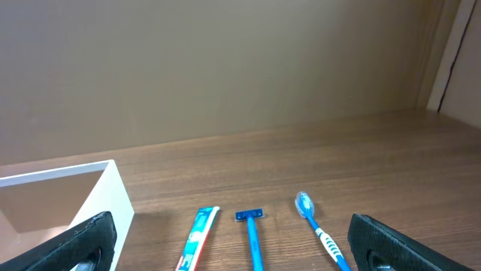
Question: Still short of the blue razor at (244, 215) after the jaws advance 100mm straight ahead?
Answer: Yes

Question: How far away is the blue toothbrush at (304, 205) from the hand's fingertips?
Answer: 271mm

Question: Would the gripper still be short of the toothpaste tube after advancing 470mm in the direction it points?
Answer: No

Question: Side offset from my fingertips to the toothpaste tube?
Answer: Left: 48mm

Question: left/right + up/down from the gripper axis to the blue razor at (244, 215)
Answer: Right: 8mm / down: 181mm

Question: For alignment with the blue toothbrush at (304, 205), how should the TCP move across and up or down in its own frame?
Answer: Right: 92mm / down: 161mm

